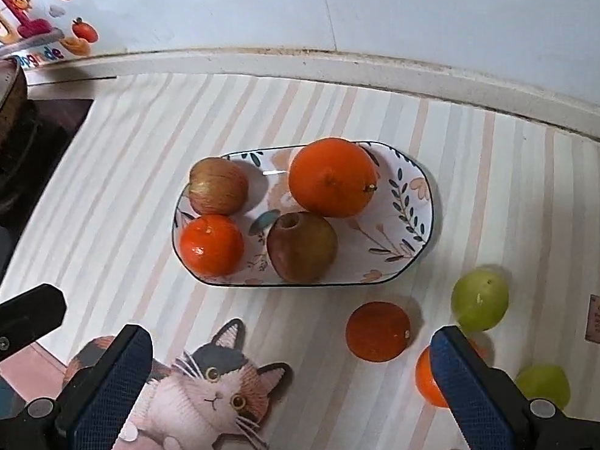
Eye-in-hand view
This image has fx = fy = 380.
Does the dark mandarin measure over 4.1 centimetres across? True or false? True.
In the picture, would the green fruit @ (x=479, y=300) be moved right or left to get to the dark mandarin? Left.
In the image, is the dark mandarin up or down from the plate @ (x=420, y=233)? Down.
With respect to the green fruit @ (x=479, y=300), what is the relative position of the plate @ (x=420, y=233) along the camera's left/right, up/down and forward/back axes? 3.1 centimetres left / 5.5 centimetres up / 6.8 centimetres forward.
